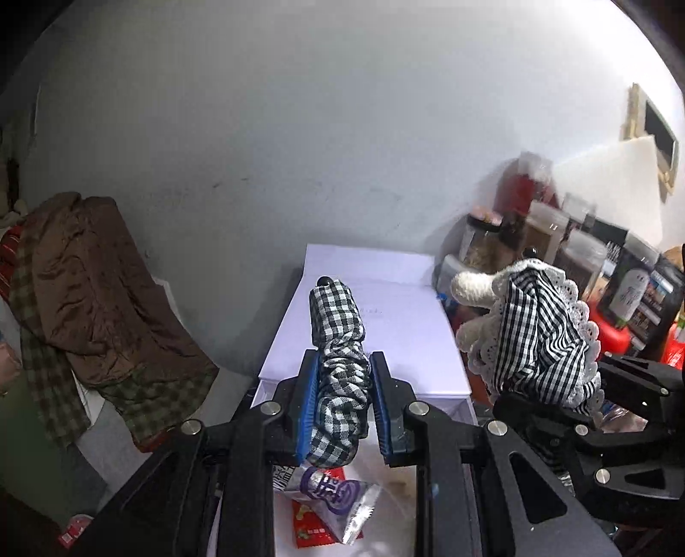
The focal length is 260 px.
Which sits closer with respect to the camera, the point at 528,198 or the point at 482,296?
the point at 482,296

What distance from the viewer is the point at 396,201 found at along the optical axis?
1.341ft

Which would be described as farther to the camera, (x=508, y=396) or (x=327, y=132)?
(x=327, y=132)

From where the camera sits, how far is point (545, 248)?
0.837ft

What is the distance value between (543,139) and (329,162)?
0.370 metres

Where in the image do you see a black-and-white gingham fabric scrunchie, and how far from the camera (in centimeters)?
(338,343), 11.6 centimeters

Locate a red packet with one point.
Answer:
(308,519)

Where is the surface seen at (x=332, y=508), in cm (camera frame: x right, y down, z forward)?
(-0.7, 17.2, 15.4)

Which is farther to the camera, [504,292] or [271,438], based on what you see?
[504,292]

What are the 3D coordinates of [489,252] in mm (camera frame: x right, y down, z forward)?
(234, -60, 368)

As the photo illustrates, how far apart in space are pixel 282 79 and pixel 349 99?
123 mm

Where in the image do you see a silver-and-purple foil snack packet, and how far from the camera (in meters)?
(332, 497), 0.157 meters

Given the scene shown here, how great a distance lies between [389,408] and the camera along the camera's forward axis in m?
0.081

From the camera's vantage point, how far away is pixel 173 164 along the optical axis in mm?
439

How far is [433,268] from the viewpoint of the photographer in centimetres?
43.4

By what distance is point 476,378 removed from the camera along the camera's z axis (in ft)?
0.940

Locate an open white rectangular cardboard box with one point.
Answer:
[377,343]

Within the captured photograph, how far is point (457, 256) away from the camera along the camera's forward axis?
1.364ft

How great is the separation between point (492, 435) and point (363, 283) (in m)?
0.369

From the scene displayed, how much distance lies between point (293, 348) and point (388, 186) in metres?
0.289

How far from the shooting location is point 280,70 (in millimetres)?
317

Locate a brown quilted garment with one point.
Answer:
(99,279)
